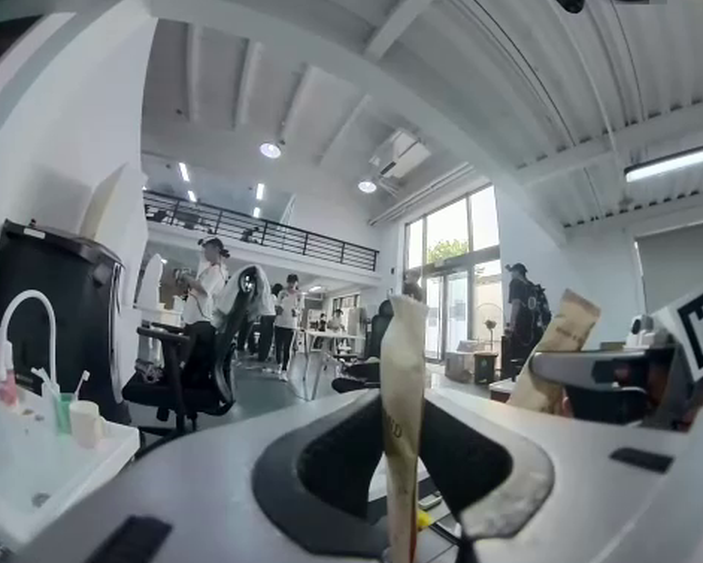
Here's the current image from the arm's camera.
Need the farther of the spot at pixel (x=487, y=144) and the spot at pixel (x=390, y=271) from the camera. Use a full sentence. Answer: Out of the spot at pixel (x=487, y=144) and the spot at pixel (x=390, y=271), the one further from the camera is the spot at pixel (x=390, y=271).
What's the depth to the spot at pixel (x=197, y=232) (centimetres)? Use a full sentence. Answer: The camera is separated from the spot at pixel (x=197, y=232) by 527 centimetres.
Depth to the spot at pixel (x=566, y=271), please. In centimetres, please. Use a full sentence. Answer: Looking through the camera, the spot at pixel (x=566, y=271) is about 260 centimetres away.
Where along the depth axis is the spot at pixel (x=317, y=168), counting from the camera (centimetres)? Use a full sentence. Answer: Looking through the camera, the spot at pixel (x=317, y=168) is about 660 centimetres away.
